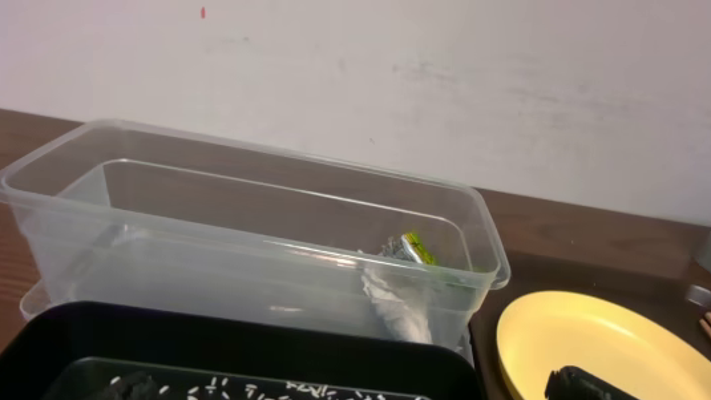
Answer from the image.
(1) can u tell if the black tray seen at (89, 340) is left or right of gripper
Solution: left
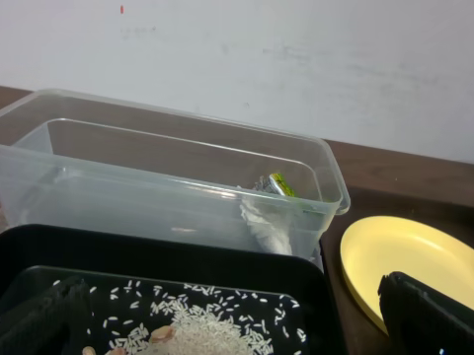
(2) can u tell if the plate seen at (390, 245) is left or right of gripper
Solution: right
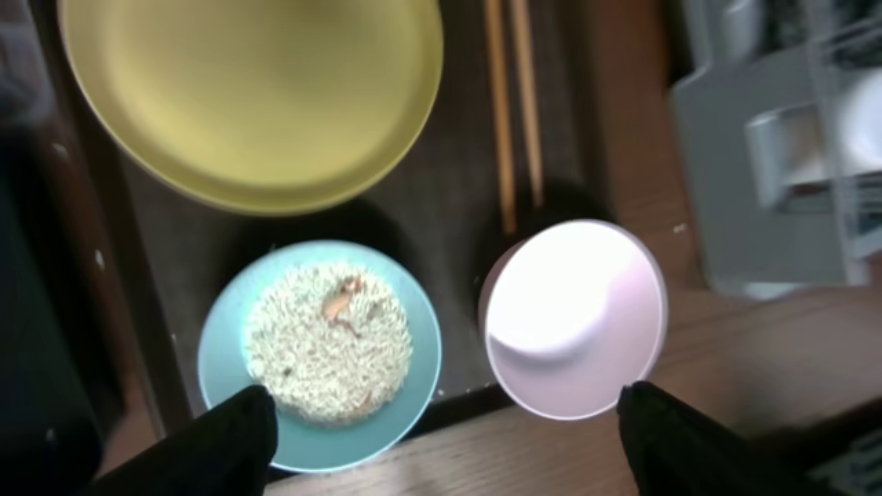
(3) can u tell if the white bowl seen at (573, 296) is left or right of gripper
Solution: right
